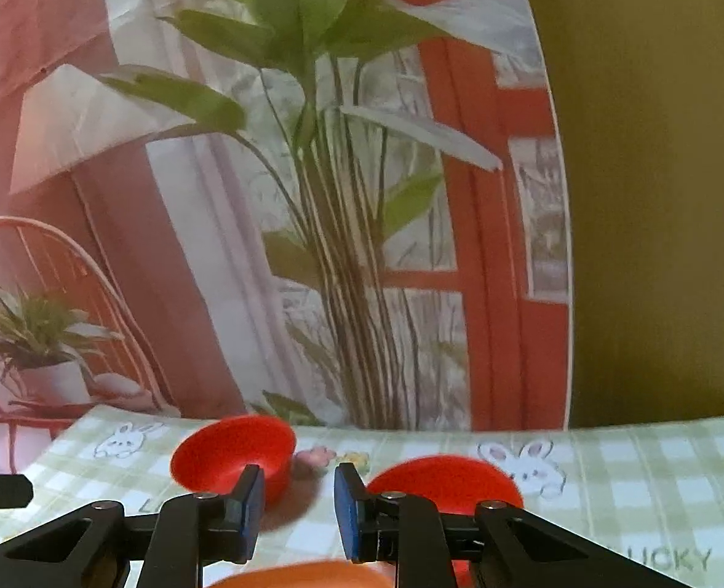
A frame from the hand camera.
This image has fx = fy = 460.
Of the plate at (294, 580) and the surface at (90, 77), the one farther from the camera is the surface at (90, 77).
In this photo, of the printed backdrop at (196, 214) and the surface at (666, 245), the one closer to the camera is the surface at (666, 245).
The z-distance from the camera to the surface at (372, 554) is 85 mm.
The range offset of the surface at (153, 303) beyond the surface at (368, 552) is 447 mm.
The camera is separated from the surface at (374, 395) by 526 mm.
